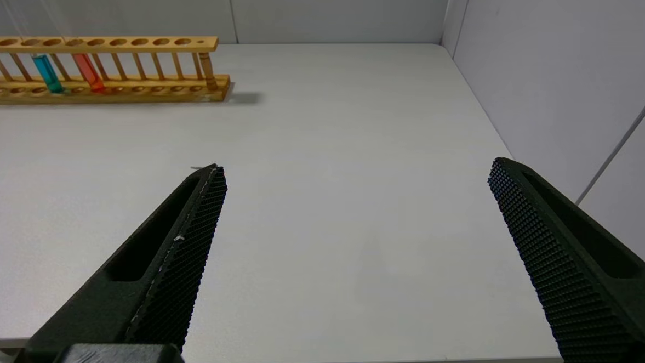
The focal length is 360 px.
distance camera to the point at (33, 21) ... 28.3 in
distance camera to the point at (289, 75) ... 26.3 in
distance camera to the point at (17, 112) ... 19.9 in
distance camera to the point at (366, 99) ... 23.7 in
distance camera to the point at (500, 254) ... 13.9 in
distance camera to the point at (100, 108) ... 21.2 in
